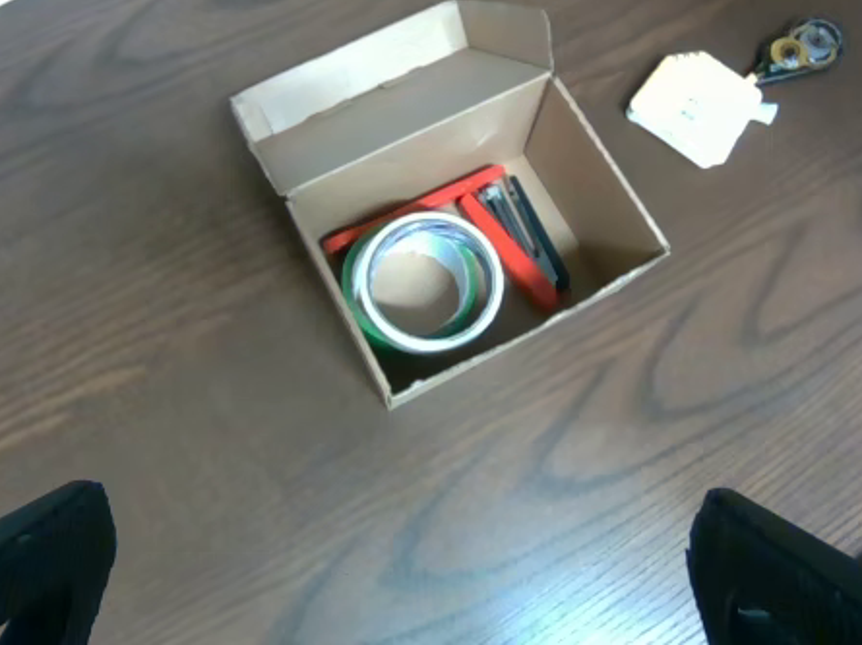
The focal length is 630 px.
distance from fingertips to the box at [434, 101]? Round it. 37 centimeters
